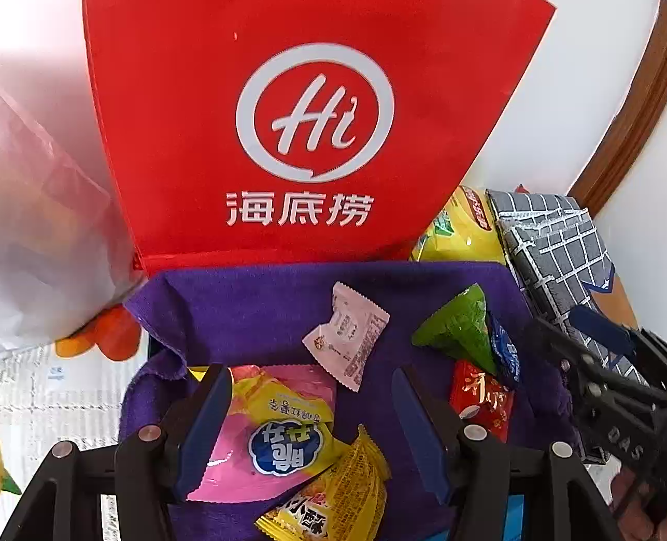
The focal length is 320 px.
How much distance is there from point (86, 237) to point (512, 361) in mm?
334

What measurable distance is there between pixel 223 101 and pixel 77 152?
0.182m

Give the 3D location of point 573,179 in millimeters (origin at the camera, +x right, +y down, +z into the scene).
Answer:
(464, -181, 467)

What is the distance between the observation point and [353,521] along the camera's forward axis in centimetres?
12.4

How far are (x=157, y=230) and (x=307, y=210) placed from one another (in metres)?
0.098

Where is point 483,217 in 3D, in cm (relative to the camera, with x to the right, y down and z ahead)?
(17.3, -6.3, 33.7)

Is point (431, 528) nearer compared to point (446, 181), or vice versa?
point (431, 528)

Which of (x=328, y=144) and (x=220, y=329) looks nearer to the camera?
(x=328, y=144)

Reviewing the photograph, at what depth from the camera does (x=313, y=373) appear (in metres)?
0.206

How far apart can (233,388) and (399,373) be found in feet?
0.294

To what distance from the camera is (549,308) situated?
269 mm

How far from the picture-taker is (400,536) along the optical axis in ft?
0.451

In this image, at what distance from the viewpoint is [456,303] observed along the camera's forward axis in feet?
0.775

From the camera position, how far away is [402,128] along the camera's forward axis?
0.544 ft

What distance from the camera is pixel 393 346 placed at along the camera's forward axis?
0.831ft

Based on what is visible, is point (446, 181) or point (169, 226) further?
point (446, 181)

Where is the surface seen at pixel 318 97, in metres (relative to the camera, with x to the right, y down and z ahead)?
(-0.006, -0.086, 0.141)

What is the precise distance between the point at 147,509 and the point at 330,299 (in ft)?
0.719

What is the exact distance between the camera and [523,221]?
342 millimetres

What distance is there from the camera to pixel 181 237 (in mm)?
192

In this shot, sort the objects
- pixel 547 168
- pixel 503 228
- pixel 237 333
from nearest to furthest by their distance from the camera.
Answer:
pixel 237 333 < pixel 503 228 < pixel 547 168

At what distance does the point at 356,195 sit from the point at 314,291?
0.286 ft

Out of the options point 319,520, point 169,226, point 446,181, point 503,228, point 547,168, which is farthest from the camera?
point 547,168
